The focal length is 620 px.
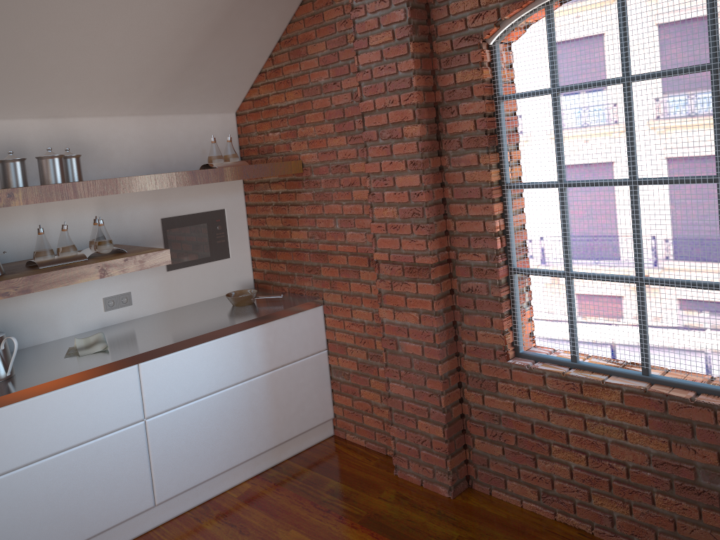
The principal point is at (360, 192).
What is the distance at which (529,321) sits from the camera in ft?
9.91

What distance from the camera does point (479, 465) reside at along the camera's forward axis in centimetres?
306

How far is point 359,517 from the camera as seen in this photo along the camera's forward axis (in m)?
2.93

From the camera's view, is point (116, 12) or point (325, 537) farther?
point (116, 12)

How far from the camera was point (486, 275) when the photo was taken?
2.89m

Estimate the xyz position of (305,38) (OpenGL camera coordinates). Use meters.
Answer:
(-0.32, 0.90, -3.61)

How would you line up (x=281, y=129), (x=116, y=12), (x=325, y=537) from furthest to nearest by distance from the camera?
(x=281, y=129), (x=116, y=12), (x=325, y=537)

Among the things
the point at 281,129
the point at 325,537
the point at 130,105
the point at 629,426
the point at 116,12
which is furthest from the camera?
the point at 281,129

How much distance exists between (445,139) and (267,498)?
6.70 feet

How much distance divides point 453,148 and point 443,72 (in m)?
0.37

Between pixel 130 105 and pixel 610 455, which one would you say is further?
pixel 130 105

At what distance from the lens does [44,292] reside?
3332 millimetres

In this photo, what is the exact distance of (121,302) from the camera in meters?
3.61

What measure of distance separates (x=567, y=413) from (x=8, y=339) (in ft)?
9.11

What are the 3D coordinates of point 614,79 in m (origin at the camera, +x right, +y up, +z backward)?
(1.00, 0.44, -2.42)

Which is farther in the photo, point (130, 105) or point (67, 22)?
point (130, 105)

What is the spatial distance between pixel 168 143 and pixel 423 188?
70.1 inches

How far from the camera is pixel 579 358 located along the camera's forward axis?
8.90 ft

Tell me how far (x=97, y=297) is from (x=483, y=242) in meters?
2.20

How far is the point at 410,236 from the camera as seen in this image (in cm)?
303

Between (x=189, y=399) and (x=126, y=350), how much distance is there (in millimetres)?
406

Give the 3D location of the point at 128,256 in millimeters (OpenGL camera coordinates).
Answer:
(-1127, -312, -3010)

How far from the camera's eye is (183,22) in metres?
3.27
